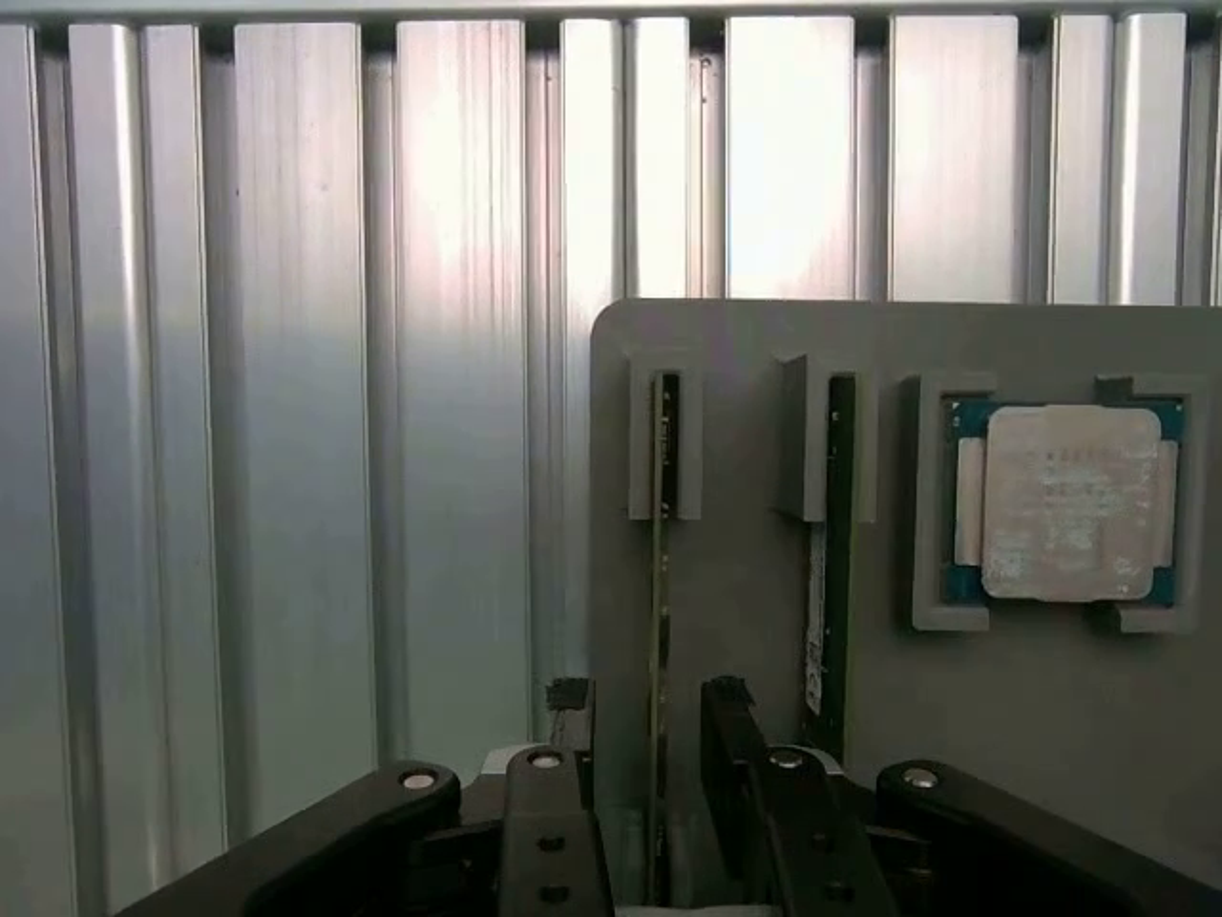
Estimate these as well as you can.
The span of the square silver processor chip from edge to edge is 3.9 centimetres.
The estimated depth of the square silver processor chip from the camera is 16.3 centimetres.
